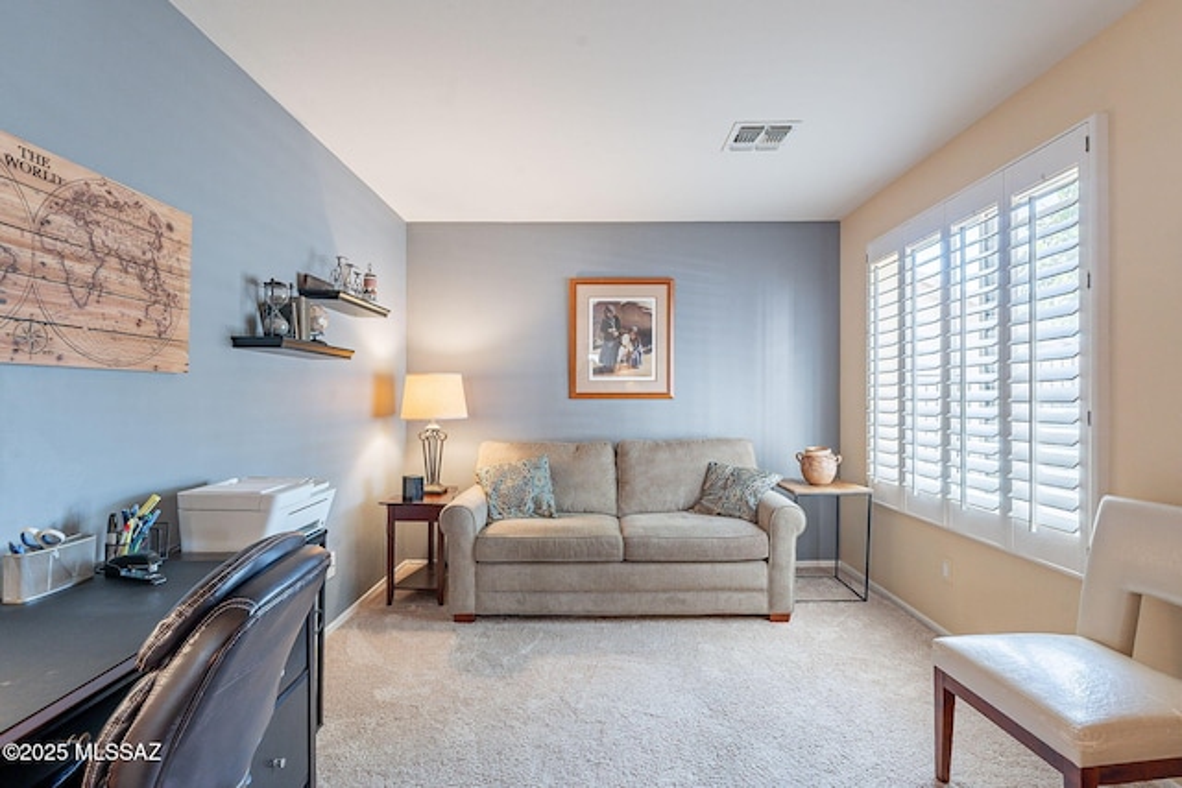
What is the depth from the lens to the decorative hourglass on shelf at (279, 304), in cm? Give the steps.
Opposite edges: (275, 278), (275, 336)
Physical size parallel to the image plane ≈ 25.4 cm
Apparent size = 336 − 278 = 58 px
Focal length ≈ 560 px
Depth = focal length × physical size ÷ apparent size = 560 × 25.4 ÷ 58 = 245.2 cm
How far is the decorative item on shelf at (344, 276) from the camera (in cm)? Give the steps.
Opposite edges: (344, 256), (344, 292)
Physical size parallel to the image plane ≈ 20.2 cm
Apparent size = 292 − 256 = 36 px
Depth = focal length × physical size ÷ apparent size = 560 × 20.2 ÷ 36 = 314.2 cm
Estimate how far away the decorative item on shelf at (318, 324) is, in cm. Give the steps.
Opposite edges: (318, 305), (318, 340)
Physical size parallel to the image plane ≈ 16.8 cm
Apparent size = 340 − 305 = 35 px
Depth = focal length × physical size ÷ apparent size = 560 × 16.8 ÷ 35 = 268.8 cm
